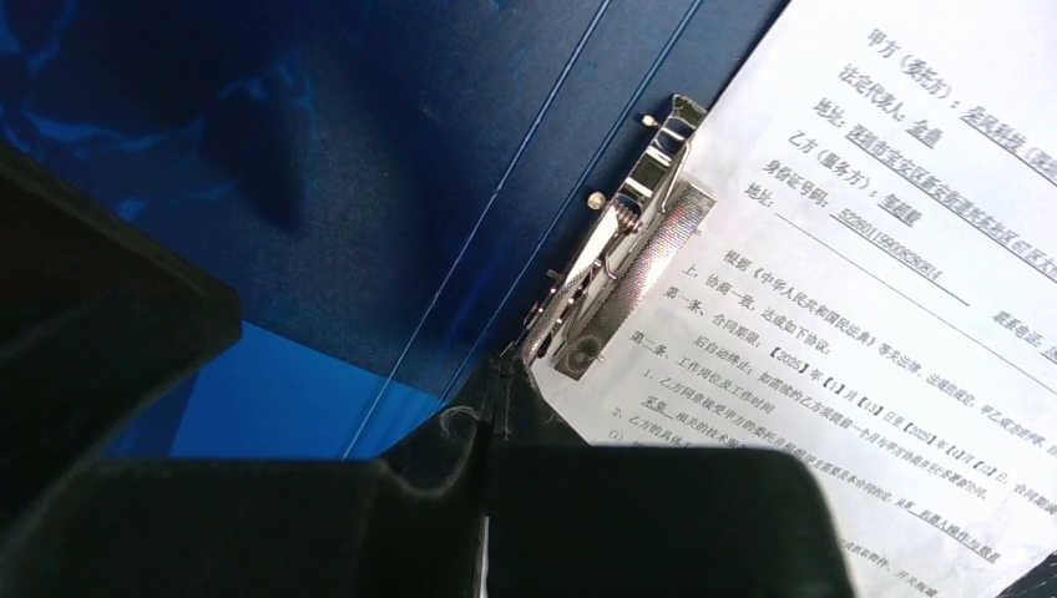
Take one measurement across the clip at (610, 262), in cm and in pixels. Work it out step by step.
True size ≈ 7.6 cm
Edges: (546, 361), (690, 143)
Size in the image = √((690 - 546)² + (361 - 143)²) = 261 px
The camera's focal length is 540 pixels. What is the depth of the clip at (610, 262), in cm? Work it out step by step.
Depth = focal length × true size / size in the image = 540 × 7.6 / 261 = 15.7 cm
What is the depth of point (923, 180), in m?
0.147
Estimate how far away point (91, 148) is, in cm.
13.6
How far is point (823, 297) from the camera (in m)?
0.165
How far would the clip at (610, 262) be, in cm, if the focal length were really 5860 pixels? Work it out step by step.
Depth = focal length × true size / size in the image = 5860 × 7.6 / 261 = 170.6 cm
